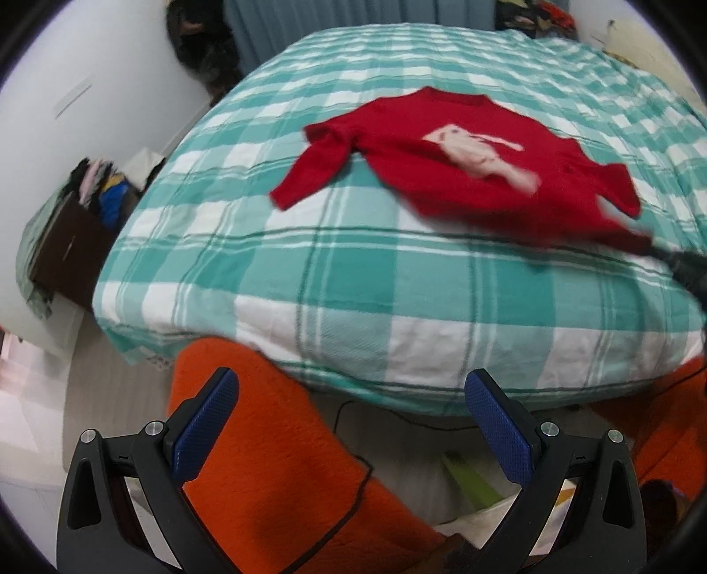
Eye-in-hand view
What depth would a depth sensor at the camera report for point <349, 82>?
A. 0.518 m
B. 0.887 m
A. 0.518 m
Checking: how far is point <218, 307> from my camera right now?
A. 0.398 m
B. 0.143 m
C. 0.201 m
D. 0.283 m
D. 0.283 m
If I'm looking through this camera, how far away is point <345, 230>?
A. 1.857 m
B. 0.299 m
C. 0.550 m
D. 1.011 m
B. 0.299 m
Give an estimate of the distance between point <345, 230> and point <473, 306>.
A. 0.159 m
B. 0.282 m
A. 0.159 m
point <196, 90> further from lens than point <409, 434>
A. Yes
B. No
A. Yes
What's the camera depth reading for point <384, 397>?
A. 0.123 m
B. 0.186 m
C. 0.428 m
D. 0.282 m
D. 0.282 m
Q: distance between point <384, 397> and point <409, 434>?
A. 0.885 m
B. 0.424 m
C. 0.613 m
B. 0.424 m
